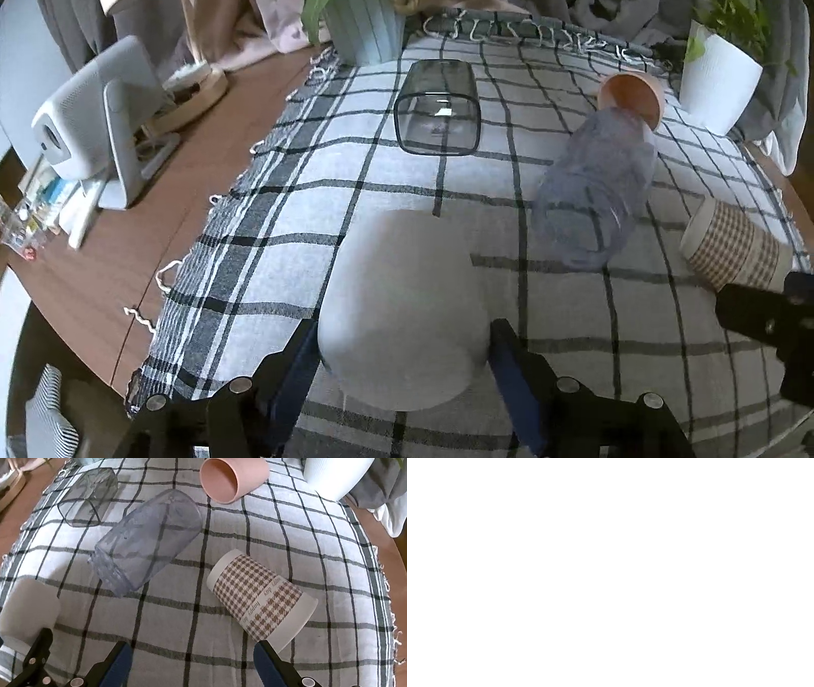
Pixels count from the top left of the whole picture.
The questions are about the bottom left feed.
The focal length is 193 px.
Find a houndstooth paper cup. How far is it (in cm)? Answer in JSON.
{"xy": [261, 600], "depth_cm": 14.7}
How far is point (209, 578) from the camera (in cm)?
18.0
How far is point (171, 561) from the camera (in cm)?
22.5
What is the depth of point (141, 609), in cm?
20.2
